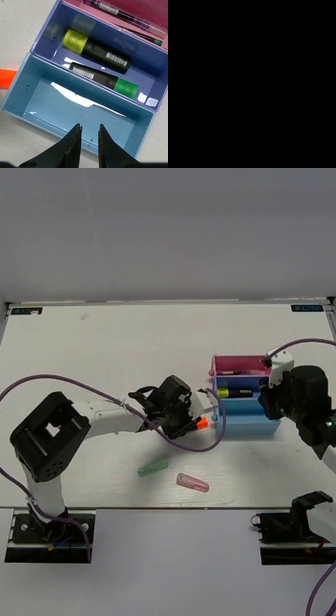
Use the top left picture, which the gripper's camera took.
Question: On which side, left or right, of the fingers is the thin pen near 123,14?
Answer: right

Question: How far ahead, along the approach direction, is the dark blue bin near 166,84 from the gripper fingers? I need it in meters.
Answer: 0.095

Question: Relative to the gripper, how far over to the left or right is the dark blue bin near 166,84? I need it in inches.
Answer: 3.5 right

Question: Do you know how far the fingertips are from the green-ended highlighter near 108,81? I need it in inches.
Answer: 5.9

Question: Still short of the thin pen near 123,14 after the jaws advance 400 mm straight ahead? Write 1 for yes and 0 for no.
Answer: 0

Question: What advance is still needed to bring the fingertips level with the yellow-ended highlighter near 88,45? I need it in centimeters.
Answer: 17.1

